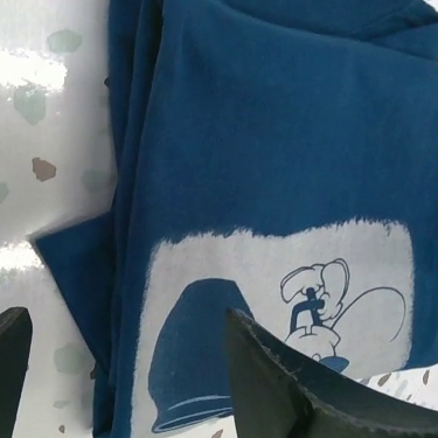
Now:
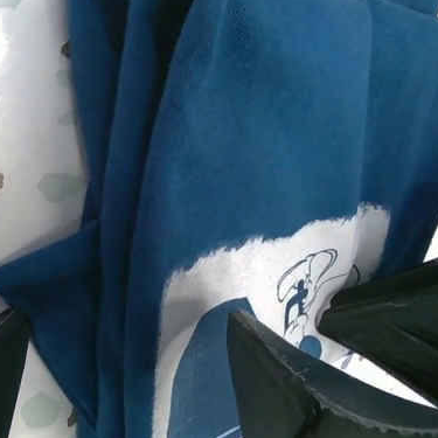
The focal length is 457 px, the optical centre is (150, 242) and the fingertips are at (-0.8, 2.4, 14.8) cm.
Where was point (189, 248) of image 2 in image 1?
[176, 226]
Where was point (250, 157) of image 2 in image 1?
[225, 157]
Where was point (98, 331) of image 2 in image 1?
[116, 292]
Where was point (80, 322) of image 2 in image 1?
[103, 287]
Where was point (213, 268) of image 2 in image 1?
[200, 247]
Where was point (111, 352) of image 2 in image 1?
[118, 308]
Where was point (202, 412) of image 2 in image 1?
[186, 370]
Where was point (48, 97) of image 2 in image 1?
[92, 114]
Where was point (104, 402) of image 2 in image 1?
[113, 352]
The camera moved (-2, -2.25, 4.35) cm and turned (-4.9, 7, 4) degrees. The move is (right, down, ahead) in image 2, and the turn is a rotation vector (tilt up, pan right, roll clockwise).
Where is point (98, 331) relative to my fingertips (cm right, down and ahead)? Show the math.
In image 1: (116, 292)
Lens distortion: small
With the camera's turn undone = (116, 292) rotated by (4.9, -7, -4) degrees = (62, 257)
Disparity in y = 257 − 331 = -74 px
Pixels from centre = 257 − 242 = 15 px
Depth = (focal length × move down − pixels from centre × move ahead) / disparity = (457 × (-2.25) − 15 × 4.35) / (-74) = (-1028.25 − 65.25) / (-74) = -1093.5 / (-74) = 14.8 cm
Right of the camera = (x − centre x) × depth / focal length = (98 − 150) × 14.8 / 457 = -1.7 cm
Down from the camera = (y − centre y) × depth / focal length = (331 − 242) × 14.8 / 457 = 2.9 cm
From the fingertips = (right, down, depth) − fingertips = (-1.7, 2.9, 14.8) − (-0.8, 2.4, 14.8) = (-0.9, 0.5, 0.0) cm
Between the fingers? yes
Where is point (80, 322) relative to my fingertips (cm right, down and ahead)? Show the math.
In image 1: (103, 287)
Lens distortion: small
With the camera's turn undone = (103, 287) rotated by (4.9, -7, -4) degrees = (48, 253)
Disparity in y = 253 − 322 = -69 px
Pixels from centre = 253 − 242 = 11 px
Depth = (focal length × move down − pixels from centre × move ahead) / disparity = (457 × (-2.25) − 11 × 4.35) / (-69) = (-1028.25 − 47.85) / (-69) = -1076.1 / (-69) = 15.6 cm
Right of the camera = (x − centre x) × depth / focal length = (80 − 150) × 15.6 / 457 = -2.4 cm
Down from the camera = (y − centre y) × depth / focal length = (322 − 242) × 15.6 / 457 = 2.7 cm
From the fingertips = (right, down, depth) − fingertips = (-2.4, 2.7, 15.6) − (-0.8, 2.4, 14.8) = (-1.6, 0.3, 0.8) cm
Between the fingers? yes
